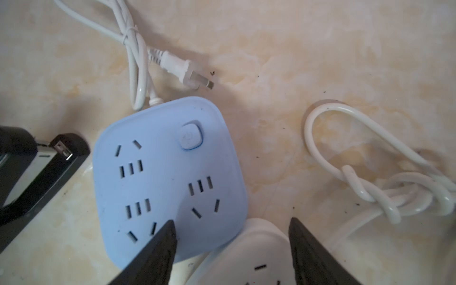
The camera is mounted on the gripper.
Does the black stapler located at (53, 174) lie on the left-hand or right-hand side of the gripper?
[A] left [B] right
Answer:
[A] left
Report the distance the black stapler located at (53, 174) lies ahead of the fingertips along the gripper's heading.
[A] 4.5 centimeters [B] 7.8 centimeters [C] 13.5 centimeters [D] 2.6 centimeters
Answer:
[A] 4.5 centimeters
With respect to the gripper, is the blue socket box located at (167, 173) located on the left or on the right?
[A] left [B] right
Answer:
[A] left
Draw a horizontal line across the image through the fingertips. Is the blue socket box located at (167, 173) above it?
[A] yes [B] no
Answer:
[A] yes
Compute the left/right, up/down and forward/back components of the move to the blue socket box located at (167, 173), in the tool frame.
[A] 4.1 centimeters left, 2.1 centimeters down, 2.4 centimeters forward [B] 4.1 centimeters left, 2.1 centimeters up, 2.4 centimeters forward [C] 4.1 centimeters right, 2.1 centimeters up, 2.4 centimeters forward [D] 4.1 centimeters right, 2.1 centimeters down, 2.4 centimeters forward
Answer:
[B] 4.1 centimeters left, 2.1 centimeters up, 2.4 centimeters forward
